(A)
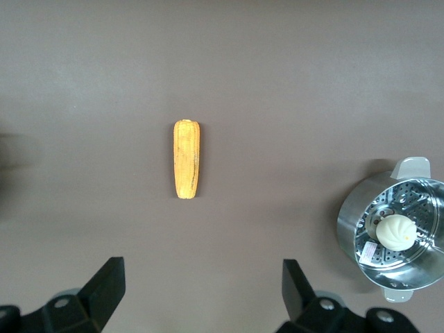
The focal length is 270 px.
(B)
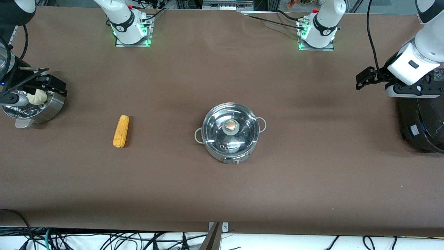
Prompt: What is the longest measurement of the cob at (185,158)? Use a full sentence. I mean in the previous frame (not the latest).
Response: In the real world, the longest dimension of the cob at (185,158) is about 6 inches.

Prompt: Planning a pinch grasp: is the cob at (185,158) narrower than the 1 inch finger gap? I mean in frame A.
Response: no

